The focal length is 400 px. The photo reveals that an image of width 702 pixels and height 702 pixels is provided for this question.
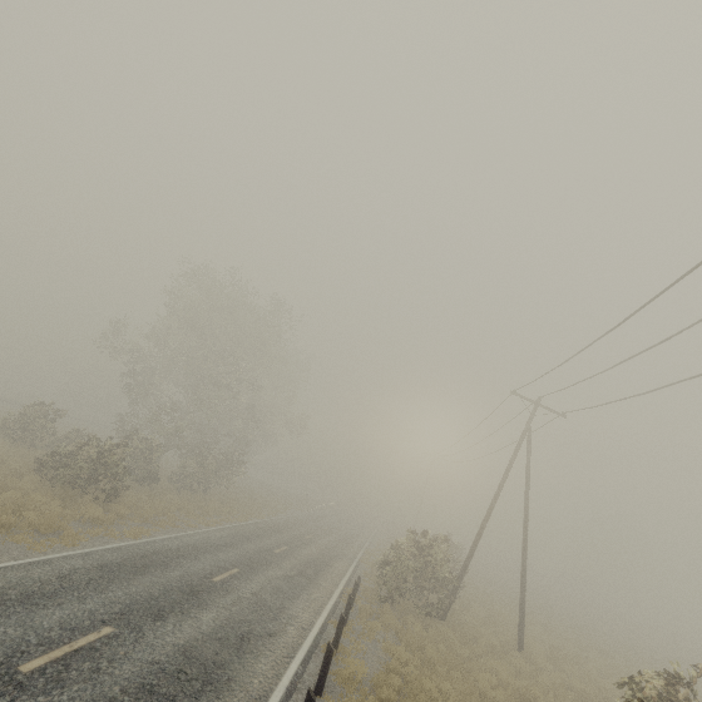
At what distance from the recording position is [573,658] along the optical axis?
20.0m

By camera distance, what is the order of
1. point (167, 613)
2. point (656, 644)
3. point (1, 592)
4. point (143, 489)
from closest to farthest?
1. point (1, 592)
2. point (167, 613)
3. point (143, 489)
4. point (656, 644)

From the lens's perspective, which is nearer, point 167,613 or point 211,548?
point 167,613

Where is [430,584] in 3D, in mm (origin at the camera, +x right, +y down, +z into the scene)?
(3697, 10982, 19203)

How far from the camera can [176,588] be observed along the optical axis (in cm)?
1160

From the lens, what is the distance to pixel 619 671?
21912 millimetres

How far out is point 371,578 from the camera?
23311mm

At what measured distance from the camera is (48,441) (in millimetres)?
26369

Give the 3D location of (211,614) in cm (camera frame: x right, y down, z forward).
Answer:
(-374, 702, 1077)

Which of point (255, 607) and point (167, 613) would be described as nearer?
point (167, 613)

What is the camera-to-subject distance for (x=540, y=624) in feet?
86.1

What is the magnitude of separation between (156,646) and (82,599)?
2257 millimetres

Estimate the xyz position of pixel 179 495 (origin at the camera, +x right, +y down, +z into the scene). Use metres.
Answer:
(-11.41, 9.62, 26.64)

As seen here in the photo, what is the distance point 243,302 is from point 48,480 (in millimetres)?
19941

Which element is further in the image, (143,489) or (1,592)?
(143,489)

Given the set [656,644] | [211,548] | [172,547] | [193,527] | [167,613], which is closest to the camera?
[167,613]

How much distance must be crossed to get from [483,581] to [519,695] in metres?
28.3

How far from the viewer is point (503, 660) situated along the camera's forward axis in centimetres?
1628

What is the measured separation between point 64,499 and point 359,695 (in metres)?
14.6

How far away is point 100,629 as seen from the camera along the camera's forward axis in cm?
824

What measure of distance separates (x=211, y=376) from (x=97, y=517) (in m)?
14.7
